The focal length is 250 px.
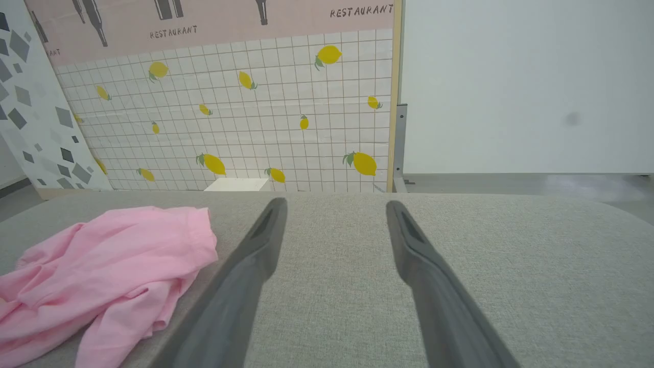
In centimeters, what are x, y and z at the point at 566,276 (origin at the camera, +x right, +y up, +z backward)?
(22.2, -8.8, -22.5)

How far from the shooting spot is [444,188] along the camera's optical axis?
1.063 meters

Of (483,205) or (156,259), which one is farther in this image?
(483,205)

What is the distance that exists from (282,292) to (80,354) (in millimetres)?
156

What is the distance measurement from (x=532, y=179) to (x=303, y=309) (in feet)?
3.734

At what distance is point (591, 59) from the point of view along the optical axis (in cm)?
76.8

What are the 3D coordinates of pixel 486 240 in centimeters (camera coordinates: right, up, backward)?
(17.6, -6.5, -27.6)

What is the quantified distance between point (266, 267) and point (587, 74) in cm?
118.9

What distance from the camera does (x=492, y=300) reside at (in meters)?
0.210

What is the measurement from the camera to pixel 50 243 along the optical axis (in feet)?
0.832

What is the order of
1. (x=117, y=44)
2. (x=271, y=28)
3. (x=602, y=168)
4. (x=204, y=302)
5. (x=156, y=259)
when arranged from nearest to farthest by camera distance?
(x=204, y=302) → (x=156, y=259) → (x=271, y=28) → (x=117, y=44) → (x=602, y=168)

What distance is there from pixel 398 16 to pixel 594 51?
0.665m

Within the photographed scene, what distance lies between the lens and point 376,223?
32.2 centimetres

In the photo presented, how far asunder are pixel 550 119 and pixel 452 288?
113.6 centimetres

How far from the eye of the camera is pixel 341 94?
2.603ft

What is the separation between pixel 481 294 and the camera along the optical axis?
21.5cm

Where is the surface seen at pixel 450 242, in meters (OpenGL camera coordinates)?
(0.136, -0.066, -0.277)

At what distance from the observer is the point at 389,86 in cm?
76.1

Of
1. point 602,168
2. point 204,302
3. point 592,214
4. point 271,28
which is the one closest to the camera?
point 204,302

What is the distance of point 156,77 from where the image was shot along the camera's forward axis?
862 millimetres

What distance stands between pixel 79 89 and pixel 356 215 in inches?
48.18

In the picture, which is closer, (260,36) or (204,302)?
(204,302)

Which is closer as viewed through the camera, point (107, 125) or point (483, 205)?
point (483, 205)
